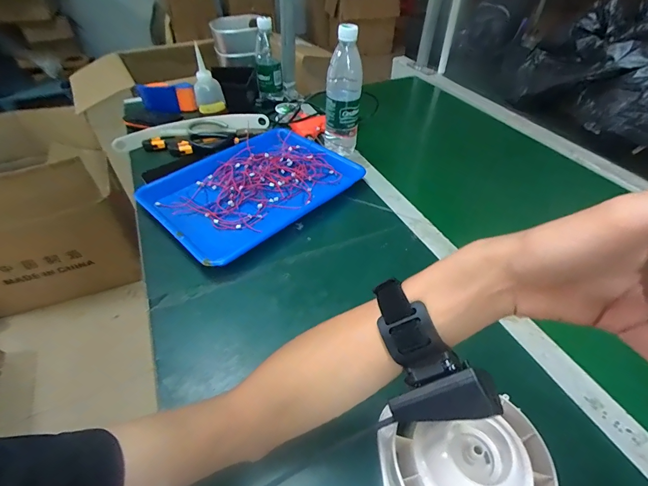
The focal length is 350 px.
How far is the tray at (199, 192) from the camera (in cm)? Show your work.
Edge pixels: (135, 199), (364, 170)
Actual size ≈ 41.5 cm
Apparent size = sqrt((364 - 135)^2 + (199 - 170)^2) = 231 px
Depth = focal length * actual size / apparent size = 350 * 41.5 / 231 = 62.9 cm
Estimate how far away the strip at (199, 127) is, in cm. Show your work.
Edge pixels: (111, 143), (268, 118)
Actual size ≈ 34.9 cm
Apparent size = sqrt((268 - 111)^2 + (143 - 118)^2) = 159 px
Depth = focal length * actual size / apparent size = 350 * 34.9 / 159 = 76.8 cm
